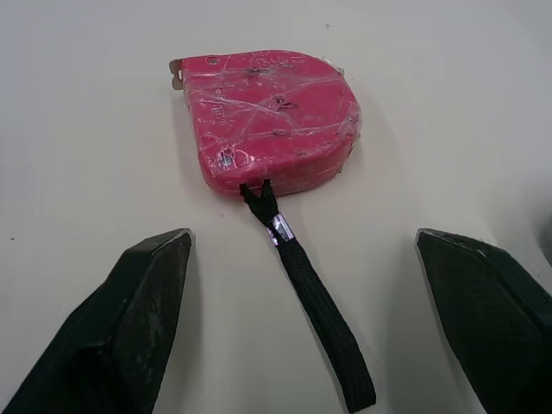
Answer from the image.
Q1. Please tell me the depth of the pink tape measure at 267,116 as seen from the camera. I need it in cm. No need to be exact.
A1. Approximately 11 centimetres.

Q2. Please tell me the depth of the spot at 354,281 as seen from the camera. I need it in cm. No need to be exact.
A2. Approximately 10 centimetres.

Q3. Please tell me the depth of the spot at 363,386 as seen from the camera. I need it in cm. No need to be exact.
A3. Approximately 8 centimetres.

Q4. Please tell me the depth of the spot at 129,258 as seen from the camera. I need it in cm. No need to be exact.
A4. Approximately 7 centimetres.

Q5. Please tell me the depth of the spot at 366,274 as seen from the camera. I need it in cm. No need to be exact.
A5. Approximately 10 centimetres.

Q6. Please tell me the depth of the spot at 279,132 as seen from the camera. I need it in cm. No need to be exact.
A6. Approximately 10 centimetres.

